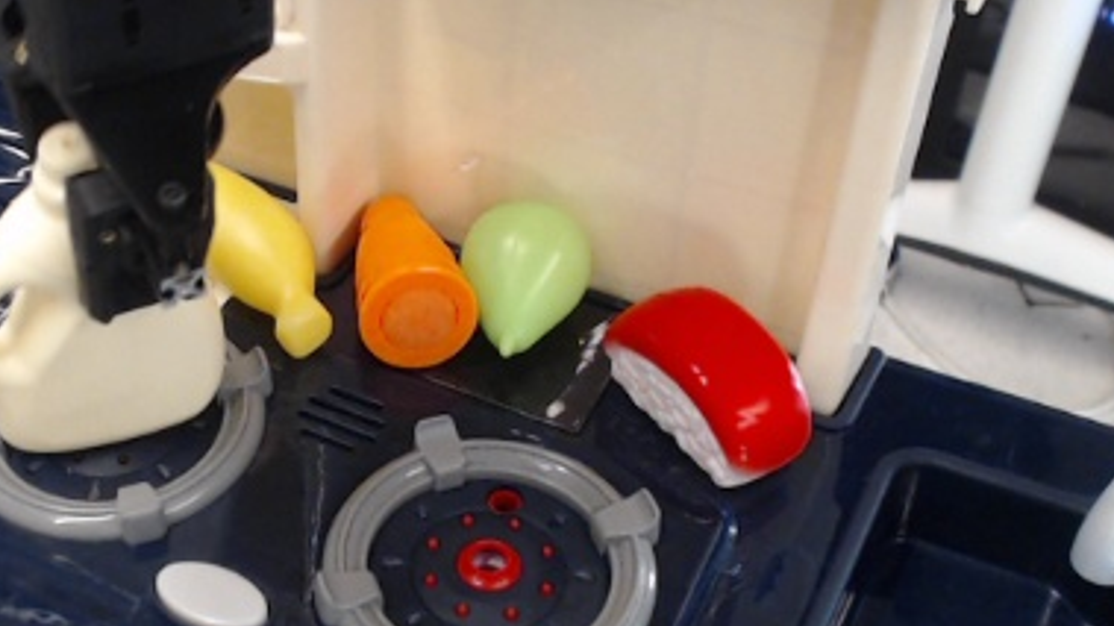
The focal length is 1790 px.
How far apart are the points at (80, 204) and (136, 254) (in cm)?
1.8
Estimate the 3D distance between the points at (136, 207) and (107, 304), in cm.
3.6
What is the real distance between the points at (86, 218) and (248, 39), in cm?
5.0
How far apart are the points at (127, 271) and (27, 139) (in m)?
0.047
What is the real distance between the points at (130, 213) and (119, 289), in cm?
3.9
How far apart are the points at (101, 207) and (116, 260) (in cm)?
1.6
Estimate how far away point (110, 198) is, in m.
0.363
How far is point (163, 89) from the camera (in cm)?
36.0
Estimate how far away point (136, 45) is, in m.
0.355
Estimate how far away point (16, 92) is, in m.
0.403
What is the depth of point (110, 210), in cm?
36.1
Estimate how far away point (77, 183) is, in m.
0.368
